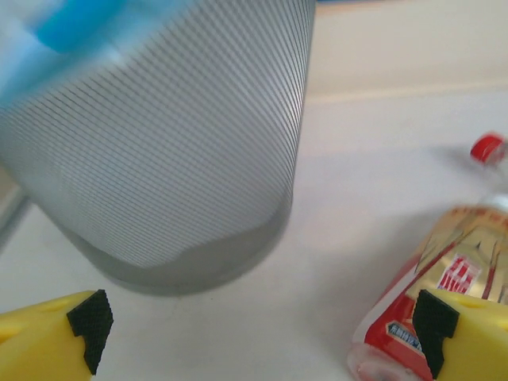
The bin seen at <159, 143> is fixed in place; which horizontal direction should the amber bottle seen at <444, 278> be shifted to reach it?
Answer: Left
So the gripper's too far from the bin seen at <159, 143> — which way should it move in the image, up or down?
Answer: Up
The bin seen at <159, 143> doesn't move. Which direction in the frame, up or down, does the amber bottle seen at <444, 278> have to travel to reach it?
Answer: Up
